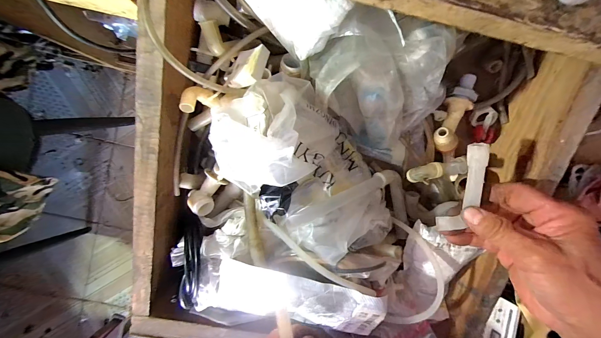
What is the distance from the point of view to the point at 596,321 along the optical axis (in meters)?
0.185

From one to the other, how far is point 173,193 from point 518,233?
349 mm

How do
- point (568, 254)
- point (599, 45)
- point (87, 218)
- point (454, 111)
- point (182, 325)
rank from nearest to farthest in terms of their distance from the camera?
point (599, 45) → point (568, 254) → point (454, 111) → point (182, 325) → point (87, 218)

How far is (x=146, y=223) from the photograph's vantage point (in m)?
0.281

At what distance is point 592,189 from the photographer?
818 millimetres

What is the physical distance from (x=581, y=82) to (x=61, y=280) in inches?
54.04

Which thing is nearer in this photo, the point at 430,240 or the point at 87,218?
the point at 430,240

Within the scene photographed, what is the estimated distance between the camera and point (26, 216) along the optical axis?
1.808ft

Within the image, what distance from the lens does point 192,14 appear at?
0.265 meters

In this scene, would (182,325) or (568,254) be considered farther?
(182,325)

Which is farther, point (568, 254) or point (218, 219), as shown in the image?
point (218, 219)

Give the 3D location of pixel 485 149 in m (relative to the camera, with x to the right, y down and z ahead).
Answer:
(0.169, -0.018, 0.237)

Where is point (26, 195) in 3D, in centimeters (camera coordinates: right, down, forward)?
(-58.1, 5.7, 55.2)

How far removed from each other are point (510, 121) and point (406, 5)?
0.750ft

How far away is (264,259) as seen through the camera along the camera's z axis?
30.9 centimetres

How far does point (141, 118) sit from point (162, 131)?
0.83 inches

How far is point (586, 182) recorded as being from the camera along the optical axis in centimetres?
85.1

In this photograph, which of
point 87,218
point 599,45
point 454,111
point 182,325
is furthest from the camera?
point 87,218

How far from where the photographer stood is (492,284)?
0.960ft

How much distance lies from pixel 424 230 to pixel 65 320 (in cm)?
125.1

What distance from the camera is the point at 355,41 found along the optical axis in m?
0.223

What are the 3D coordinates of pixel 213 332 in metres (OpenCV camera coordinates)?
(-0.108, 0.204, 0.324)

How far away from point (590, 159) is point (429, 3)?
44.10 inches
